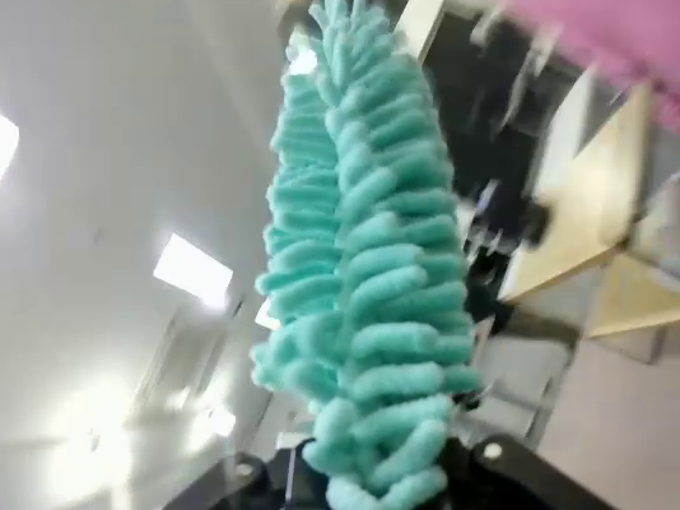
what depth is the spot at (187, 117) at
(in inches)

Measured from the camera, the spot at (187, 117) is 88.3 in away.

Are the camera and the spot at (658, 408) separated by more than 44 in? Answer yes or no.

No

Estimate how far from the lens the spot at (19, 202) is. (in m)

Along the camera's viewing axis, the spot at (19, 202) is 1.419 m out.

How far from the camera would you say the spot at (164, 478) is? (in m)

From where the picture was taken, the spot at (164, 478) is about 2.873 m away.

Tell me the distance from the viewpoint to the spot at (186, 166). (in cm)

The depth of the spot at (186, 166) is 238.0 cm.

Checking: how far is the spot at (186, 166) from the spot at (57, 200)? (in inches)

In the real scene, the spot at (186, 166) and the spot at (57, 200) are separated by 34.2 in, point to point.

